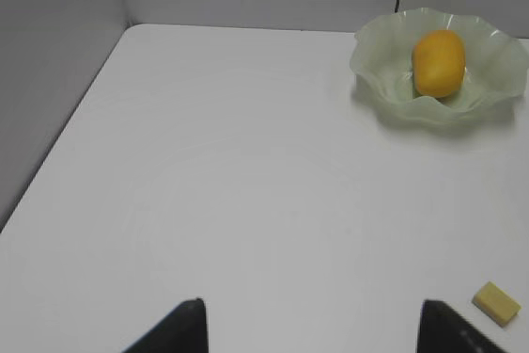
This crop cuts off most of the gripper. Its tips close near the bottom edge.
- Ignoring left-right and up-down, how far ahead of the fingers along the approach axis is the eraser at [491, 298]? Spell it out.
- Twenty-three centimetres.
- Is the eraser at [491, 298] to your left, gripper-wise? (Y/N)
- N.
